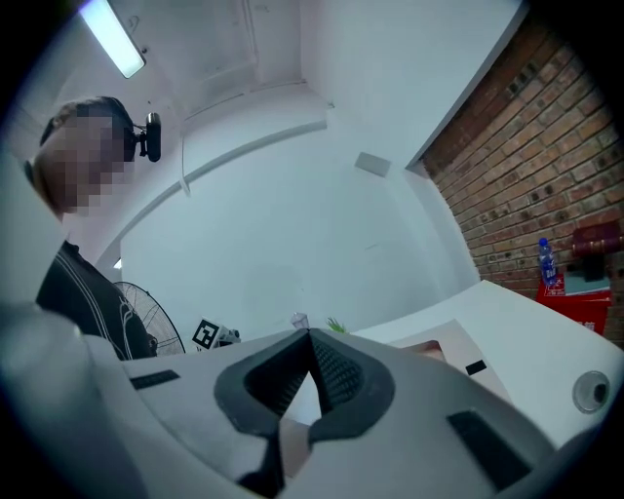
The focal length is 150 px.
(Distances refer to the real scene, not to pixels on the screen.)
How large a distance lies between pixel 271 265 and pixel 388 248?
69.1cm

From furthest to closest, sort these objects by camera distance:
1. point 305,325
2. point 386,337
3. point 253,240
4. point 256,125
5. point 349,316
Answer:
point 256,125 → point 253,240 → point 349,316 → point 305,325 → point 386,337

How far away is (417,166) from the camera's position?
2.482 feet

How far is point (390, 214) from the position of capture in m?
0.87

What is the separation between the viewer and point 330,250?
0.82 m

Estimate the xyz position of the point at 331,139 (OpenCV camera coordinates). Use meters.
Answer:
(0.140, -0.860, 0.980)

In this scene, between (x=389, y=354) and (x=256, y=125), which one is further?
(x=256, y=125)

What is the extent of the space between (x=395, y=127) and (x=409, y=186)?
0.37 meters

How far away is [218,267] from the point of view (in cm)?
79.3

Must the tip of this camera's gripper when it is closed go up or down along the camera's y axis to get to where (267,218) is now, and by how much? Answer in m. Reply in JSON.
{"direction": "up", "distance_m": 0.245}

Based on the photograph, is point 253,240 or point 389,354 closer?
point 389,354

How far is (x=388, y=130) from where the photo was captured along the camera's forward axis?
70.7cm

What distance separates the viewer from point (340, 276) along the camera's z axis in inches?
31.32

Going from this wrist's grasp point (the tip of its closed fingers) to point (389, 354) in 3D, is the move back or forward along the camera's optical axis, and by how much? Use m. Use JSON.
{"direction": "back", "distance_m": 0.044}

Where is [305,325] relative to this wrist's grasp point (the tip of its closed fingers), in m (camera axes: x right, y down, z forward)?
(-0.022, 0.241, 0.440)

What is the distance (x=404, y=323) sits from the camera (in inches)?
17.46

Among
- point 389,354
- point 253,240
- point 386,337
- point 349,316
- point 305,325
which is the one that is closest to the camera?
point 389,354

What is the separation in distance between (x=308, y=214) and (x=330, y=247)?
23.0 cm

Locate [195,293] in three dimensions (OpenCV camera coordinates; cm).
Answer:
(-73.2, 26.9, 76.0)

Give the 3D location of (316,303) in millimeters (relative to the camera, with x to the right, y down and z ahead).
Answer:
(19, 284, 767)

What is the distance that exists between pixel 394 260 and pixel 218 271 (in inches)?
41.26

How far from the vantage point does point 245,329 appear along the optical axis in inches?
28.84

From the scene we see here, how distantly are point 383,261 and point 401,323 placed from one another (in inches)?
16.54

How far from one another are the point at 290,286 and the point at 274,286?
0.09 metres

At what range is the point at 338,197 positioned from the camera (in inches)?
34.73

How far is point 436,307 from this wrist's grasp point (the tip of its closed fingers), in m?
0.56

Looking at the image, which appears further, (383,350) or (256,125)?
(256,125)
